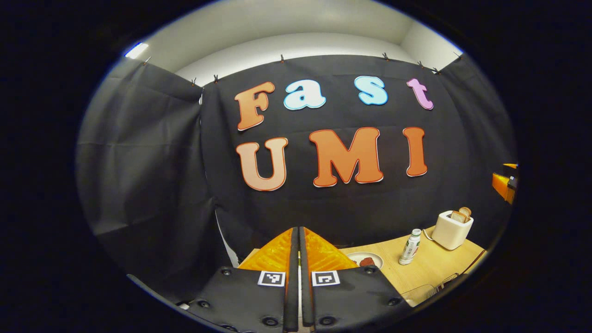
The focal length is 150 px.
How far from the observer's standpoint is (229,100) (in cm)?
90.2

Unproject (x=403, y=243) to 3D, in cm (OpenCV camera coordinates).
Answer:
(56.6, 45.2, 52.7)

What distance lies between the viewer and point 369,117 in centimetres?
65.1

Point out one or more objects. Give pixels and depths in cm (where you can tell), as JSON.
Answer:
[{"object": "small bottle", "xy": [410, 247]}, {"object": "white plate", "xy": [375, 259], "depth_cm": 46.0}, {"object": "white toaster", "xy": [453, 228]}]

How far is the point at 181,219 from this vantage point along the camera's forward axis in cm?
61.6

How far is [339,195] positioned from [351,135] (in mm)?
340

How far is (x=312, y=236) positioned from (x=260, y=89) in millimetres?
1009

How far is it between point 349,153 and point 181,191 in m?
0.97

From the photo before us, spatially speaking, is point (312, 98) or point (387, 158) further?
point (312, 98)

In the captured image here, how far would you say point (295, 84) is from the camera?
2.527 ft

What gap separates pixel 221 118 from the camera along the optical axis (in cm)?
94.0

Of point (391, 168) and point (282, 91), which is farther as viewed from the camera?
point (282, 91)

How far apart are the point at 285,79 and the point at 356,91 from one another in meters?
0.46

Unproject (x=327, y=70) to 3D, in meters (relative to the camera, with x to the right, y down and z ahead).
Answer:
(0.192, -0.673, 0.707)

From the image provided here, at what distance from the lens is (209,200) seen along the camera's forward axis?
0.91 meters

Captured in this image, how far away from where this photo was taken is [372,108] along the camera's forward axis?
0.65 m

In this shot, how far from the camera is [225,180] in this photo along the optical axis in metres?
0.94

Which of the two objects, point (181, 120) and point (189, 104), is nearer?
point (181, 120)
